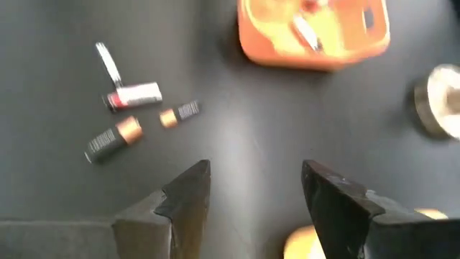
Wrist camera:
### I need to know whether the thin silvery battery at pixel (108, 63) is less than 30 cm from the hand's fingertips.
yes

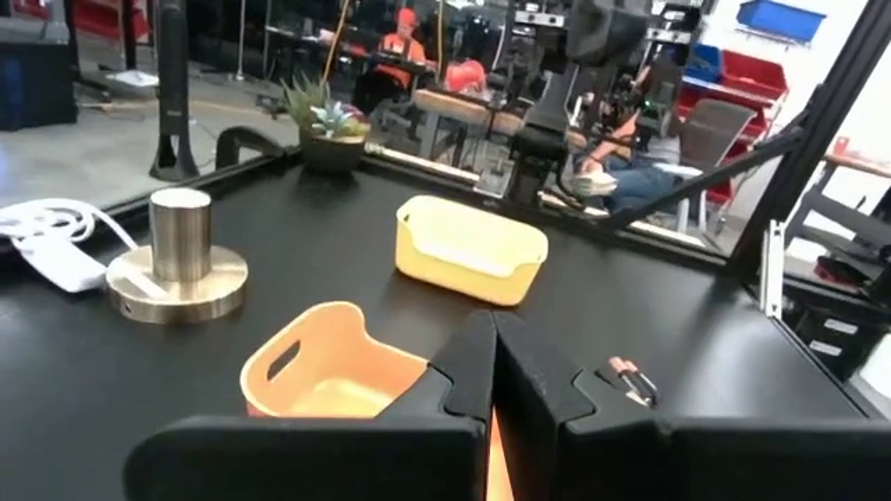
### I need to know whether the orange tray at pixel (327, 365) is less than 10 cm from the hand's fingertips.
no

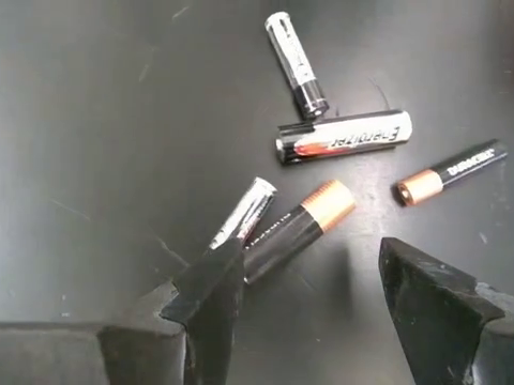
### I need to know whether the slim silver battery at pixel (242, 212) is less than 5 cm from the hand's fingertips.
yes

